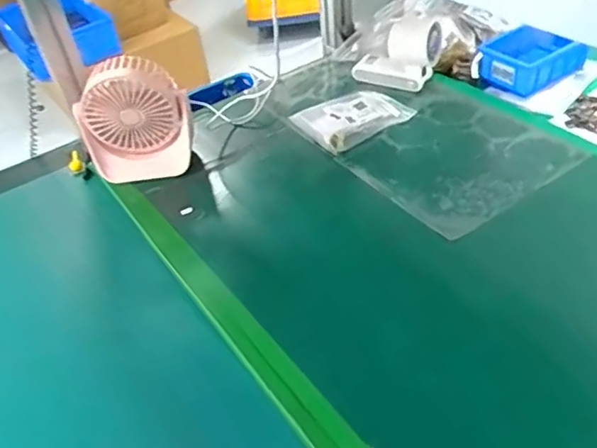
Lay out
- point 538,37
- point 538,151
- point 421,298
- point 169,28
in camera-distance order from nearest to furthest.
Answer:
1. point 538,151
2. point 421,298
3. point 538,37
4. point 169,28

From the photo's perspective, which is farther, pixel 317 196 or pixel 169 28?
pixel 169 28

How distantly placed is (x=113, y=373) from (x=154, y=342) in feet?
0.306

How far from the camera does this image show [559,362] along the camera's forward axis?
76.2cm

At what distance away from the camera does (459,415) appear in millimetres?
798

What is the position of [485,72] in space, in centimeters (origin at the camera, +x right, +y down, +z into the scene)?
(27.0, -21.9, 80.0)

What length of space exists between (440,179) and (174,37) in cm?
165.7

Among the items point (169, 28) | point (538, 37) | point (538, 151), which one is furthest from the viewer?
point (169, 28)

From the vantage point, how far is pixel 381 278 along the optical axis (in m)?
0.716

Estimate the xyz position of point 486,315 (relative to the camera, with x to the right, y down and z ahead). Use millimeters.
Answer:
(256, 125, 755)

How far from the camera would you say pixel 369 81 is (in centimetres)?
80.6

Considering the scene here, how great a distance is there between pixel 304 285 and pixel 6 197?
0.402 m

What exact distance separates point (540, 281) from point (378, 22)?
44.7 centimetres

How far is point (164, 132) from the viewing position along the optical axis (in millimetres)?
675

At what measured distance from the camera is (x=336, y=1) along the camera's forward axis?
883mm

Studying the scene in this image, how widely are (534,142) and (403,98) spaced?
190 mm

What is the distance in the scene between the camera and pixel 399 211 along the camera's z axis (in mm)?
664

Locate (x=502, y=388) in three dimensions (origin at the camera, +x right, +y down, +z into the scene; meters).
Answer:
(0.288, 0.233, 0.782)

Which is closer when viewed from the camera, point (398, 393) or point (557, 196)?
point (557, 196)

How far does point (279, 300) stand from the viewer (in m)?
0.701

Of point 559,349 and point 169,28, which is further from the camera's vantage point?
point 169,28

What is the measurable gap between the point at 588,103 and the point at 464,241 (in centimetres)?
26.0

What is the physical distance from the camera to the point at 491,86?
31.11 inches
